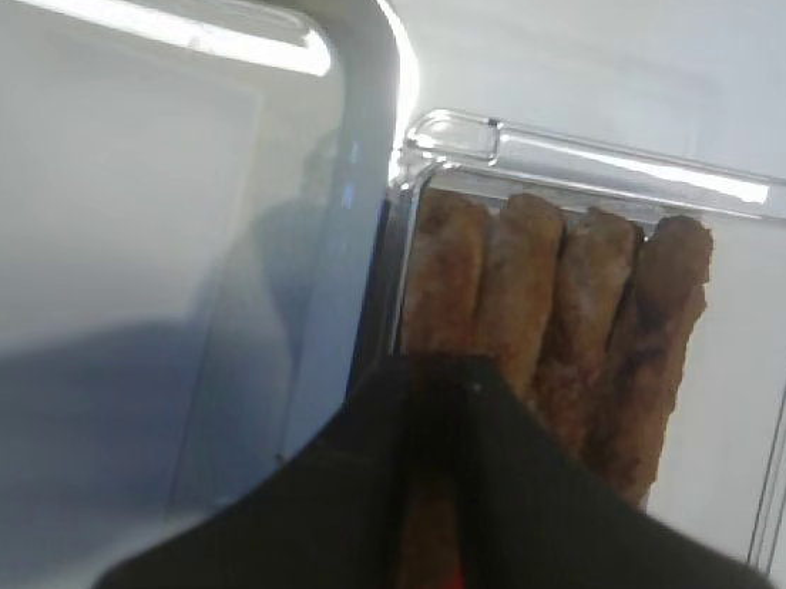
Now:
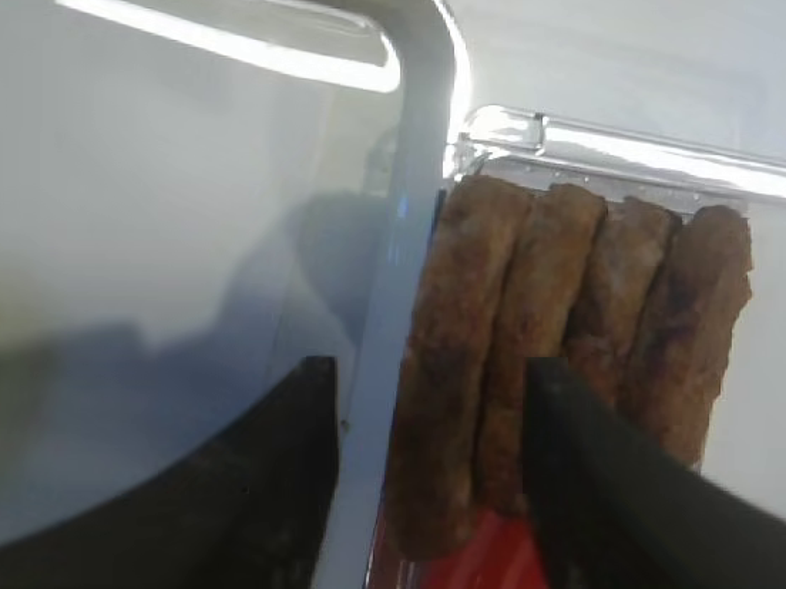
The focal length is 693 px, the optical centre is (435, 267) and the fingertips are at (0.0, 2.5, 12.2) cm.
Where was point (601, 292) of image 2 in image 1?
[570, 314]
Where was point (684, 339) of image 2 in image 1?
[655, 363]
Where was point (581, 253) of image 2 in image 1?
[551, 273]
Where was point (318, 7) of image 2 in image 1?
[244, 2]
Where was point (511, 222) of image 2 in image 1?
[478, 242]
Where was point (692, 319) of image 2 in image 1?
[663, 341]
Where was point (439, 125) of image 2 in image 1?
[383, 131]
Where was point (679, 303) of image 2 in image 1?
[649, 324]
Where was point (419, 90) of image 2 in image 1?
[361, 93]
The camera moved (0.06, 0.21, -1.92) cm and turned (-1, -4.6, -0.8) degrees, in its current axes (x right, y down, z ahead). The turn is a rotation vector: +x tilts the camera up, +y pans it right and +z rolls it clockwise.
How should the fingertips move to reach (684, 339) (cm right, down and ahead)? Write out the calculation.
Same point in image 1: (655, 363)
Lens distortion: small
Corrected for the turn = (655, 363) rotated by (1, 4.6, 0.8) degrees = (716, 357)
Parallax in x = 716 - 684 = 32 px
Pixels from centre = 716 - 435 = 281 px
Depth = (focal length * move right - pixels from centre * move ahead) / parallax = (693 * 0.06 - 281 * (-1.92)) / 32 = (41.58 - (-539.52)) / 32 = 581.1 / 32 = 18.2 cm
Right of the camera = (x - centre x) * depth / focal length = (684 - 435) * 18.2 / 693 = 6.5 cm
Down from the camera = (y - centre y) * depth / focal length = (339 - 267) * 18.2 / 693 = 1.9 cm
From the fingertips = (right, down, depth) - fingertips = (6.5, 1.9, 18.2) - (0.0, 2.5, 12.2) = (6.5, -0.6, 6.0) cm
If I closed now, would that point be between the fingertips? no
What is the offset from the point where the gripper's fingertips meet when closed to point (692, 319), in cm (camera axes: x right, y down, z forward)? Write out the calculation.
Same point in image 1: (663, 341)
Lens distortion: small
Corrected for the turn = (663, 341) rotated by (1, 4.6, 0.8) degrees = (725, 335)
Parallax in x = 725 - 692 = 33 px
Pixels from centre = 725 - 435 = 290 px
Depth = (focal length * move right - pixels from centre * move ahead) / parallax = (693 * 0.06 - 290 * (-1.92)) / 33 = (41.58 - (-556.8)) / 33 = 598.38 / 33 = 18.1 cm
Right of the camera = (x - centre x) * depth / focal length = (692 - 435) * 18.1 / 693 = 6.7 cm
Down from the camera = (y - centre y) * depth / focal length = (319 - 267) * 18.1 / 693 = 1.4 cm
From the fingertips = (right, down, depth) - fingertips = (6.7, 1.4, 18.1) - (0.0, 2.5, 12.2) = (6.7, -1.1, 5.9) cm
If I closed now, would that point be between the fingertips? no
